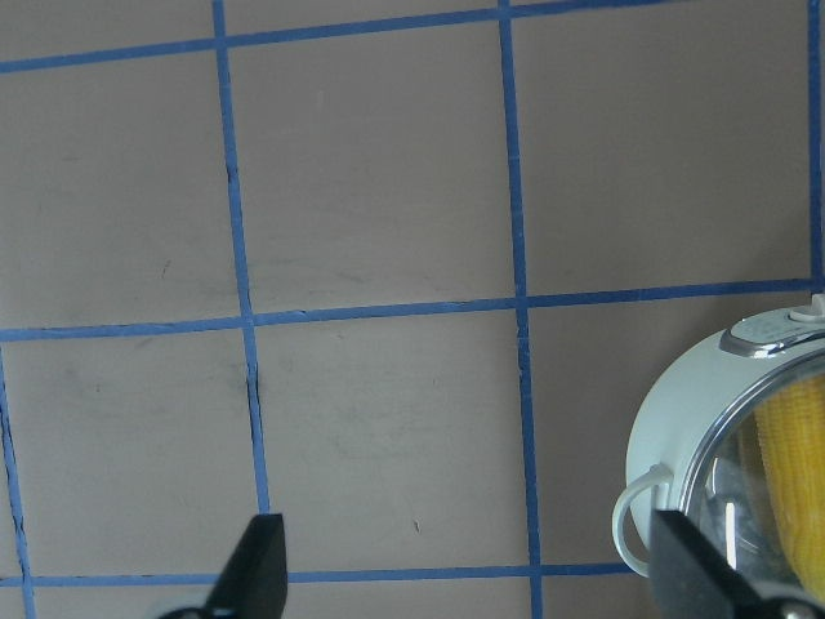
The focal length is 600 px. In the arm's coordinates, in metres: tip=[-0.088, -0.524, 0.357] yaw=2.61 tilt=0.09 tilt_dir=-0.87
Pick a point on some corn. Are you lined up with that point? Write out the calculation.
Corn: pixel (792, 415)
Where the gripper would land: (466, 346)
Offset right in the picture ≈ 0.223 m
Offset up in the picture ≈ -0.035 m
Picture right, in the arm's axes = (cos(yaw), sin(yaw)) = (cos(2.61), sin(2.61)) = (-0.862, 0.507)
Picture up, in the arm's axes = (-sin(yaw), cos(yaw)) = (-0.507, -0.862)
Move = offset right × picture right + offset up × picture up = 0.223 × (-0.862, 0.507) + (-0.035) × (-0.507, -0.862) = (-0.174, 0.143) m
Goal = tip + move = (-0.088, -0.524) + (-0.174, 0.143) = (-0.262, -0.381) m
Distance to move = √((-0.174)² + 0.143²) = 0.225 m
Lined up (within 0.02 m)? 0.225 ≥ 0.02, so no
